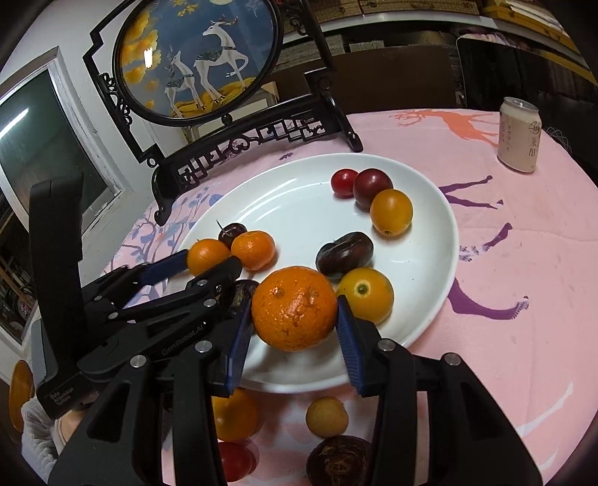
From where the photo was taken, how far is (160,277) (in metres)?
0.174

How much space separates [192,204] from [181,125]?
0.476 ft

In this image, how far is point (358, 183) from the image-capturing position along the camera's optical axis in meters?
0.199

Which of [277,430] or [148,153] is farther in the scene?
[148,153]

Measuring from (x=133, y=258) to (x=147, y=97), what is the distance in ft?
0.963

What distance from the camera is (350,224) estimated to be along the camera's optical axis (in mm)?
211

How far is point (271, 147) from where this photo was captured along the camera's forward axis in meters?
0.432

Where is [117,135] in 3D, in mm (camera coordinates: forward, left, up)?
(870, 976, 592)

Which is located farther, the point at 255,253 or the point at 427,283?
the point at 255,253

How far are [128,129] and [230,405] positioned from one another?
477 millimetres

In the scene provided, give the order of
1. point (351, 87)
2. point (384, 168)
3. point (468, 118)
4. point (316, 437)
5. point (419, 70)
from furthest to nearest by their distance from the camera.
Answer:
1. point (351, 87)
2. point (419, 70)
3. point (468, 118)
4. point (384, 168)
5. point (316, 437)

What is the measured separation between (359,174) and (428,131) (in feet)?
0.731

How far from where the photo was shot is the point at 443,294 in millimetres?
104

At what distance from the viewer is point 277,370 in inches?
5.17

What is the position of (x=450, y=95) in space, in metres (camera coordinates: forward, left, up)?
(0.649, -0.649, 0.626)

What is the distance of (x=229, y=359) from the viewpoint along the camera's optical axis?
0.232 ft

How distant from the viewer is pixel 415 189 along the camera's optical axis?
0.608 feet

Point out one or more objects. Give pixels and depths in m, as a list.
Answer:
- orange (294, 308): 0.098 m
